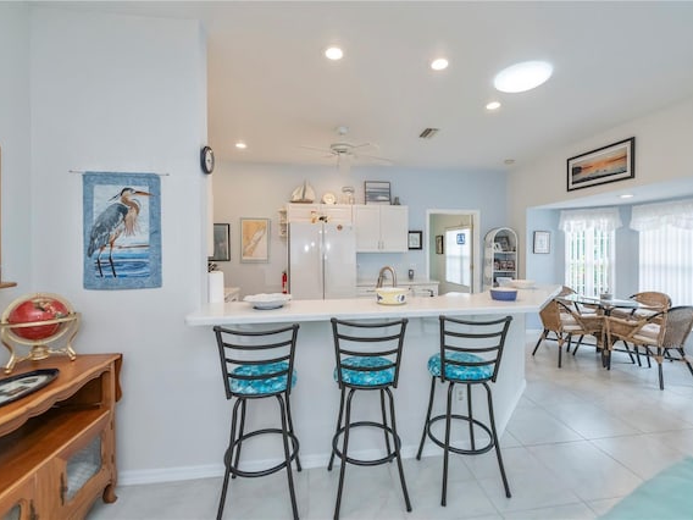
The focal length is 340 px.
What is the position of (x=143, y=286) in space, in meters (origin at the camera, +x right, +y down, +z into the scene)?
(-1.18, 0.15, 2.05)

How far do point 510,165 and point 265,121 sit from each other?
374 cm

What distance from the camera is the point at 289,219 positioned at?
479 cm

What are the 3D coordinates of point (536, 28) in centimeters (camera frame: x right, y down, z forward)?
(114, -138, 201)

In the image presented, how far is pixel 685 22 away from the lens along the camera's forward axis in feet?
6.31

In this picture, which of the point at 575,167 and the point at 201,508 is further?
the point at 575,167

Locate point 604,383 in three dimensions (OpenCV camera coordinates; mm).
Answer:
(2734, 1311, 3515)

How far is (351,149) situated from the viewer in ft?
12.5

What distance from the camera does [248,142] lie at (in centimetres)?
411

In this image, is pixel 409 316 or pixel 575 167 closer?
pixel 409 316

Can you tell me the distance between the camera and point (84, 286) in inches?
79.8

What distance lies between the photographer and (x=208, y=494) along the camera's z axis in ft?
6.49

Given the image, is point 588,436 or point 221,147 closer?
point 588,436

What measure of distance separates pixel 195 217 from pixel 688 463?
8.20 feet

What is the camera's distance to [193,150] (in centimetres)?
209

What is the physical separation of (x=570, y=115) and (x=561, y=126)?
31cm

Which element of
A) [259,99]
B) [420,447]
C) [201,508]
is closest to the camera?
[201,508]

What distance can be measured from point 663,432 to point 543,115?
2.88 meters

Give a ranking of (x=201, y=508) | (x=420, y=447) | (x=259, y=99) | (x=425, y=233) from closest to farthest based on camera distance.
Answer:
1. (x=201, y=508)
2. (x=420, y=447)
3. (x=259, y=99)
4. (x=425, y=233)

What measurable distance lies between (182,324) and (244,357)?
0.42 meters

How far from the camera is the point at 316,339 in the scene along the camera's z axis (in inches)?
87.5

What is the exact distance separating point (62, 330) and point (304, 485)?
5.09 feet

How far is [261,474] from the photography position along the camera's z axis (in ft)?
5.81
